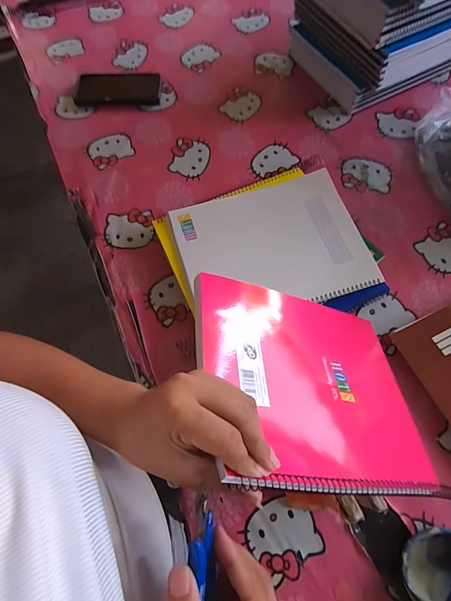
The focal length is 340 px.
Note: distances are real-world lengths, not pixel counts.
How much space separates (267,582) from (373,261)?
1.254 ft

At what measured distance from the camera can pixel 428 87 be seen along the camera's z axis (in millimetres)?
646

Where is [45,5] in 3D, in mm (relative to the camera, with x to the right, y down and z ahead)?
(-413, -678, 779)

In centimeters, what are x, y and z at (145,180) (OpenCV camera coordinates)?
(-13.6, -20.5, 57.8)

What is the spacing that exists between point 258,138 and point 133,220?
26.8 centimetres

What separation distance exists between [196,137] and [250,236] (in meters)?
0.257

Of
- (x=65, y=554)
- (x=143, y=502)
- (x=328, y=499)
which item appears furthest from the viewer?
(x=328, y=499)

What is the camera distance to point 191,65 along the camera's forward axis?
27.45 inches

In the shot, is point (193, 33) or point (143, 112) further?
point (193, 33)

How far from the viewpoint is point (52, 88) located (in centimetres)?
69.6

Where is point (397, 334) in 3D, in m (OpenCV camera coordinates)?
(0.229, 0.046, 0.452)

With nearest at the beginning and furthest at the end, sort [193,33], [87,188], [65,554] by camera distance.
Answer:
[65,554] < [87,188] < [193,33]

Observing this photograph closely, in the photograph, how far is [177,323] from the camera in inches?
19.00

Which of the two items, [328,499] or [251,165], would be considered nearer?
[328,499]

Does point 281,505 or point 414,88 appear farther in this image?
point 414,88

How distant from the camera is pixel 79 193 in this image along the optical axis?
0.563 meters

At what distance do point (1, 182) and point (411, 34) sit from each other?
1.859 meters

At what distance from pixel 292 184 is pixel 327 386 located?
0.322m

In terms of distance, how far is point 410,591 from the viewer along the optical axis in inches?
13.19

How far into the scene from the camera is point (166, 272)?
0.505 metres

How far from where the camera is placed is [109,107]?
656 millimetres

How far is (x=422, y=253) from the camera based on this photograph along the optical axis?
0.506 metres

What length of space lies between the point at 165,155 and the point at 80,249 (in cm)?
107.3
